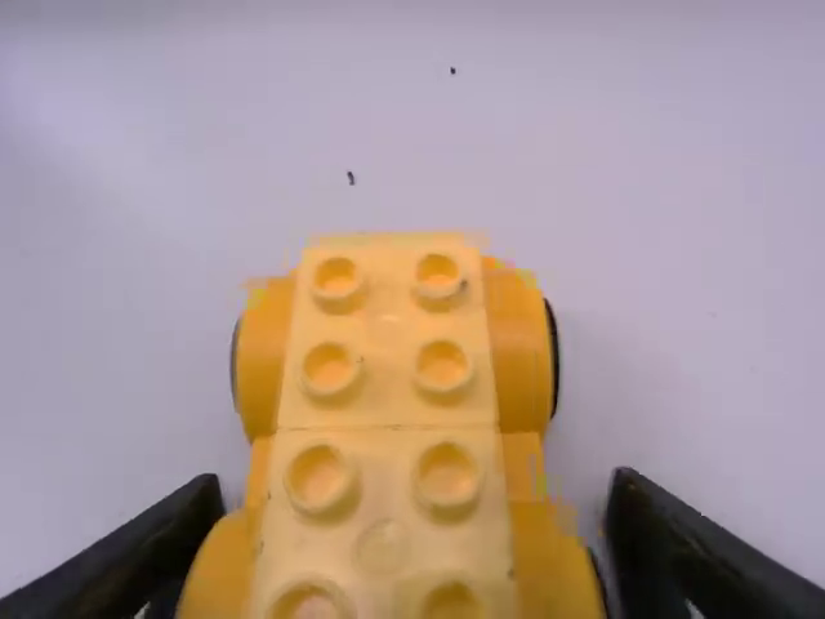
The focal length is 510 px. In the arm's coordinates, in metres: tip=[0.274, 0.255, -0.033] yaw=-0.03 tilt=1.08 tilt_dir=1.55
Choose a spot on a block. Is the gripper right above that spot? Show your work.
Block: at (384, 525)
Where the gripper would land: (417, 500)
Gap right in the picture ≈ -0.003 m
Gap up in the picture ≈ -0.012 m
Picture right, in the arm's axes = (cos(yaw), sin(yaw)) = (cos(-0.03), sin(-0.03)) = (1.000, -0.030)
Picture up, in the arm's axes = (-sin(yaw), cos(yaw)) = (0.030, 1.000)
Move = gap right × picture right + gap up × picture up = -0.003 × (1.000, -0.030) + (-0.012) × (0.030, 1.000) = (-0.003, -0.012) m
Target = tip + move = (0.274, 0.255) + (-0.003, -0.012) = (0.271, 0.243) m
Distance to move = √((-0.003)² + (-0.012)²) = 0.012 m
Lined up (within 0.02 m)? 0.012 < 0.02, so yes
